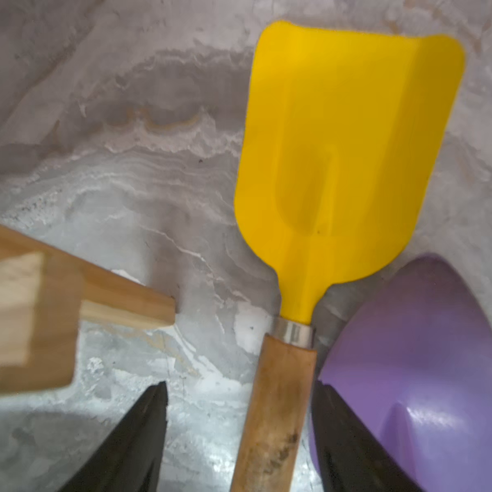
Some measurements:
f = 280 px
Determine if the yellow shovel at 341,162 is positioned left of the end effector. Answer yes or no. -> no
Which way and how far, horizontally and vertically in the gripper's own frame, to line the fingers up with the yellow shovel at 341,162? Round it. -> right by 0.04 m / up by 0.07 m
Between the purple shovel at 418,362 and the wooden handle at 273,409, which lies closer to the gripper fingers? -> the wooden handle
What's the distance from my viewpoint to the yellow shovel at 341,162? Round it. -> roughly 0.11 m
